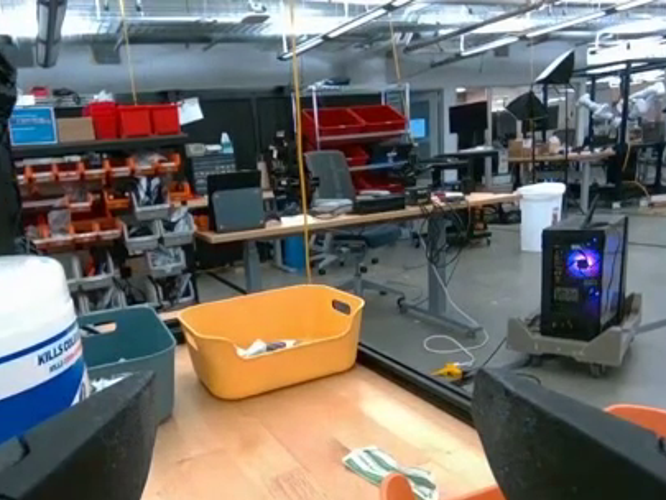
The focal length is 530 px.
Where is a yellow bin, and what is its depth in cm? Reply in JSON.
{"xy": [309, 313], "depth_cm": 70.7}
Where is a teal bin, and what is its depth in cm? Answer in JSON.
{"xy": [130, 346], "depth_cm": 68.0}
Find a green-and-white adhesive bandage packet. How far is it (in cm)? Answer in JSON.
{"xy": [367, 461], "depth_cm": 44.0}
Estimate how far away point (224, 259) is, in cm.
406.0
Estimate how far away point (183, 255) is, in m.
2.339
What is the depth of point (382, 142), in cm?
507.4
